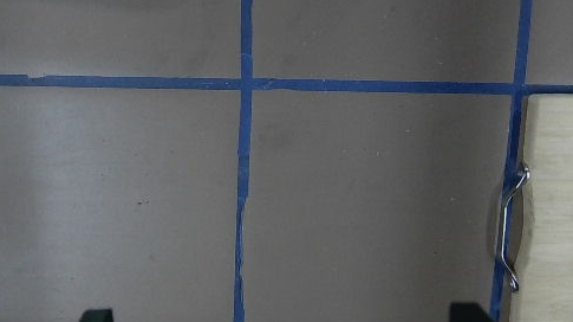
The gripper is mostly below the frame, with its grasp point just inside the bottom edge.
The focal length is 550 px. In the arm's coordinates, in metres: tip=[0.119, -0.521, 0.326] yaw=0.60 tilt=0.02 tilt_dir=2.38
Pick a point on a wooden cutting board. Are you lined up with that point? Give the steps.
Wooden cutting board: pixel (561, 308)
Going straight down, the gripper lands at: (253, 150)
Error right in the image ≈ 0.274 m
Error up in the image ≈ -0.146 m
Image right, in the arm's axes = (cos(yaw), sin(yaw)) = (cos(0.60), sin(0.60)) = (0.825, 0.565)
Image up, in the arm's axes = (-sin(yaw), cos(yaw)) = (-0.565, 0.825)
Move = error right × image right + error up × image up = 0.274 × (0.825, 0.565) + (-0.146) × (-0.565, 0.825) = (0.309, 0.034) m
Goal = tip + move = (0.119, -0.521) + (0.309, 0.034) = (0.428, -0.487) m
Distance to move = √(0.309² + 0.034²) = 0.311 m
Lined up (within 0.02 m)? 0.311 ≥ 0.02, so no
